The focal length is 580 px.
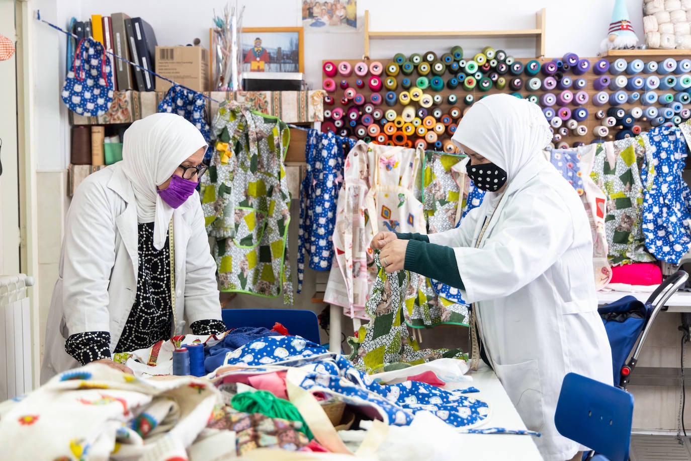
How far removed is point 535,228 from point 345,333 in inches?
95.6

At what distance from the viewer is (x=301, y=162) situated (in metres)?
3.68

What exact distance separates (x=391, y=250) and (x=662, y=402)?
3.05 metres

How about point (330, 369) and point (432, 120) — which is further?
point (432, 120)

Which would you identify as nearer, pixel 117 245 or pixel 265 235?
pixel 117 245

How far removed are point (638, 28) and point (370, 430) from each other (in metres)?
3.62

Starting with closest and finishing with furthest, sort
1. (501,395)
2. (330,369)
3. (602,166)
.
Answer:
(330,369) < (501,395) < (602,166)

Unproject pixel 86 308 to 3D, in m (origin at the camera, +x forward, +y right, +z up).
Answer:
(1.88, -0.83, -0.25)

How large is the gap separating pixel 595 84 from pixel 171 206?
277cm

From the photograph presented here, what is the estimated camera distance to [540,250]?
1735 mm

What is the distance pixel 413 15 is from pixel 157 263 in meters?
2.53

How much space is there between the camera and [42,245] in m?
3.60

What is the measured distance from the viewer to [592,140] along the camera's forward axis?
373 centimetres

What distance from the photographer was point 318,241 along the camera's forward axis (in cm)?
354

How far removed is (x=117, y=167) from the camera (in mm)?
2150

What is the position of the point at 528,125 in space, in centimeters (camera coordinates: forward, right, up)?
(196, 62, 35)

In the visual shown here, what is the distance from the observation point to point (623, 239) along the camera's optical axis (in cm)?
358

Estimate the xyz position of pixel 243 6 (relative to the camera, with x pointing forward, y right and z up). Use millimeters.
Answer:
(3762, -657, 1442)

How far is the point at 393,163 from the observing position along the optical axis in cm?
351

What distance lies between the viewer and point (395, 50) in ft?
12.6

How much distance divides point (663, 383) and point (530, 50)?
233 cm

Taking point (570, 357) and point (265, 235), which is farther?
point (265, 235)

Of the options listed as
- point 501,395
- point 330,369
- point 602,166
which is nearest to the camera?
point 330,369
